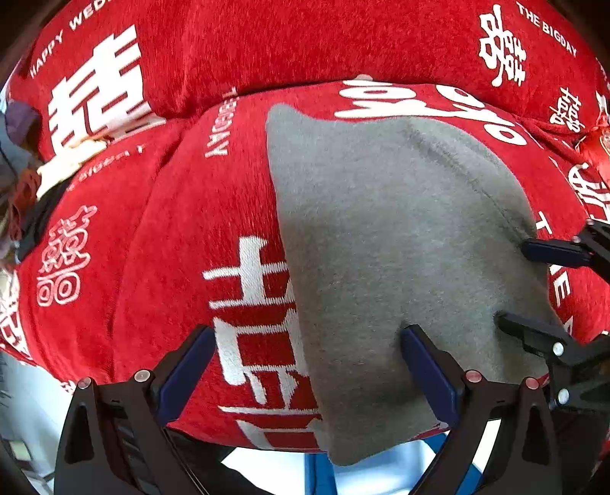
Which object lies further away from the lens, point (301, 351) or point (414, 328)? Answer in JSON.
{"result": "point (301, 351)"}
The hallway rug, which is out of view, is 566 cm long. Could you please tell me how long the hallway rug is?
566 cm
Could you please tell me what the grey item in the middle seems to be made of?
It seems to be made of soft fabric.
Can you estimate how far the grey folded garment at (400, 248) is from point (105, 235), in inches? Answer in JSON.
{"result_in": 13.4}
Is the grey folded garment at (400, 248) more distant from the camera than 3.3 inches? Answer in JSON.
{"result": true}
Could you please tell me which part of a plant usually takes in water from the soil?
The roots usually take in water from the soil.
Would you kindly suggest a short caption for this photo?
A grey item lies on a red covering decorated with white characters, with robot grippers nearby.
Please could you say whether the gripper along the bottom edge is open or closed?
It is open.
